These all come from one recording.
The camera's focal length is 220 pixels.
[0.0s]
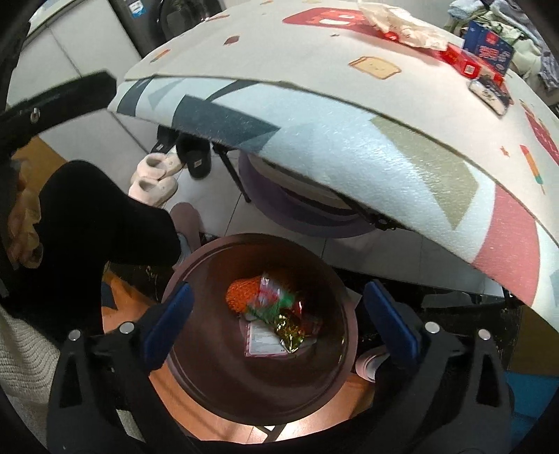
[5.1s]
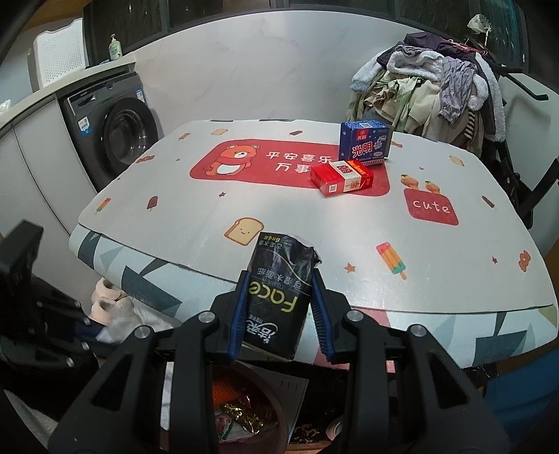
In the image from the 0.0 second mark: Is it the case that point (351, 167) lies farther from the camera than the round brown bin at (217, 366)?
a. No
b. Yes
a. No

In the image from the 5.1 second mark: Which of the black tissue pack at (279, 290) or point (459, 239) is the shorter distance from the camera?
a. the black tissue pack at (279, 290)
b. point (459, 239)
a. the black tissue pack at (279, 290)

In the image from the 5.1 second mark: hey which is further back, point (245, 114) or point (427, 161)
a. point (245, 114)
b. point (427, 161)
a. point (245, 114)

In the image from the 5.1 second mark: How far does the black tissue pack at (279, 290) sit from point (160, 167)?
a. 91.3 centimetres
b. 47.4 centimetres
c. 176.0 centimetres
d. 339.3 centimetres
b. 47.4 centimetres

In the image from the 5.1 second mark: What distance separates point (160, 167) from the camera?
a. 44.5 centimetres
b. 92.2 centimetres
a. 44.5 centimetres

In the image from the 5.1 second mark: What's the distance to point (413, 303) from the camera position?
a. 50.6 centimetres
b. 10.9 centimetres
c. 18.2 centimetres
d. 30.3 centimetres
c. 18.2 centimetres

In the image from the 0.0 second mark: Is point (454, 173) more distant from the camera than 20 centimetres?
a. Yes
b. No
b. No

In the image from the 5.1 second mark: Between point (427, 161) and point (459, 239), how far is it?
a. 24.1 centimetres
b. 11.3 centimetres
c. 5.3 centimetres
a. 24.1 centimetres

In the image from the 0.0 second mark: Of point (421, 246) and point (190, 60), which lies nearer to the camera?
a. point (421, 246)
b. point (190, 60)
b. point (190, 60)

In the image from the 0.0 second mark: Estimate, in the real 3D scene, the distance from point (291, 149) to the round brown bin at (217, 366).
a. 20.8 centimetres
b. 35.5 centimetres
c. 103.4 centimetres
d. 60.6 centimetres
b. 35.5 centimetres

